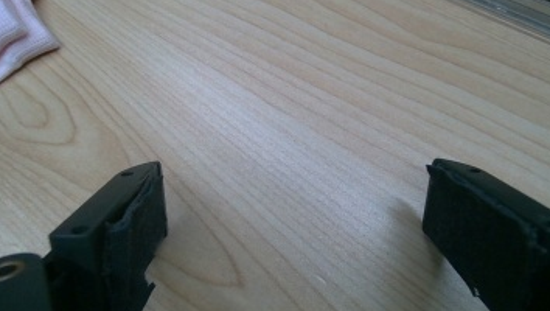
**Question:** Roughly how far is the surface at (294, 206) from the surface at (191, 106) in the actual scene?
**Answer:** about 5.3 centimeters

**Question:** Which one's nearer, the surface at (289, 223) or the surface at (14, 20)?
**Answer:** the surface at (289, 223)

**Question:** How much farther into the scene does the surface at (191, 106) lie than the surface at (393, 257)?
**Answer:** about 2.5 centimeters

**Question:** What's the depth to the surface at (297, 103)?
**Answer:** about 12.5 centimeters

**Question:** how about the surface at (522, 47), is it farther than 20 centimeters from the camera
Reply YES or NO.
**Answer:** NO

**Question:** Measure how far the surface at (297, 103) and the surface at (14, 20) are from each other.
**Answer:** about 12.1 centimeters

